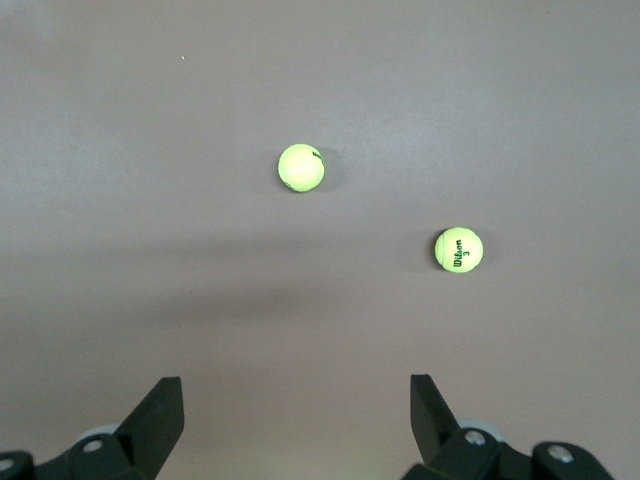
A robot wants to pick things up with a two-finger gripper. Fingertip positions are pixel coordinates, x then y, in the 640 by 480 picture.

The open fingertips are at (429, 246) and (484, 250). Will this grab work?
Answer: Yes

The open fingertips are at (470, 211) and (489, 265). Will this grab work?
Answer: No

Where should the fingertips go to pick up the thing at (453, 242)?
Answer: [[441, 273], [472, 224]]

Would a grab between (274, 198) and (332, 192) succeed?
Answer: No

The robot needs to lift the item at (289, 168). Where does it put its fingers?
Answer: [[292, 196], [310, 139]]

